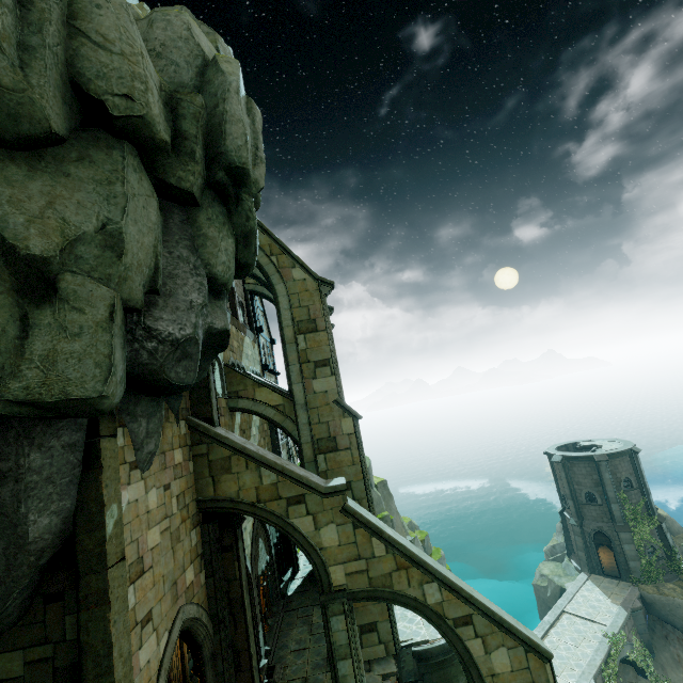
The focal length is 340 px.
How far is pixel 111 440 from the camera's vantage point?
7.12m

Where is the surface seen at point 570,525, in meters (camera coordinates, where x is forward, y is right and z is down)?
(31.44, 21.07, 16.95)

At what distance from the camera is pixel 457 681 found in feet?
44.8

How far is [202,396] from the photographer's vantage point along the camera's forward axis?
36.7 feet

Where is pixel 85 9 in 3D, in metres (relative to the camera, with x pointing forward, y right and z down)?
(6.40, -4.79, -6.23)

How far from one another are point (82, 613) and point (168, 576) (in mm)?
2122

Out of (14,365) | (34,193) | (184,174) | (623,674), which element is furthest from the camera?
(623,674)

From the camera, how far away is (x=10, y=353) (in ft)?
17.8

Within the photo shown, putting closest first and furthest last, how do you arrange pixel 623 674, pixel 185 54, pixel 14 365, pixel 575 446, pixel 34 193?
pixel 14 365 < pixel 34 193 < pixel 185 54 < pixel 623 674 < pixel 575 446

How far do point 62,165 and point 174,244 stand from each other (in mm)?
2532

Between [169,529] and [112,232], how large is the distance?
7.12 metres

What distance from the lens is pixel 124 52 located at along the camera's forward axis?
21.7ft

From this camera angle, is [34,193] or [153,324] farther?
[153,324]

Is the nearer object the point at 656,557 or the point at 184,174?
the point at 184,174

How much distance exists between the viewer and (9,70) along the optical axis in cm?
541

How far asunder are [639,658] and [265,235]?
36.3 m

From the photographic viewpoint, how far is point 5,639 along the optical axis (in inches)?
245

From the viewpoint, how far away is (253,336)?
910 inches

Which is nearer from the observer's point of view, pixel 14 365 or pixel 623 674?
pixel 14 365

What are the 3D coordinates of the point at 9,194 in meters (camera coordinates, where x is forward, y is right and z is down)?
(5.67, -5.52, -2.44)

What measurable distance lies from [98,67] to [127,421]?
7.02 metres

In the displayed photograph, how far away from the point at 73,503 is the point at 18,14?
8504 mm

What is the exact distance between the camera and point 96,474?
6660 mm
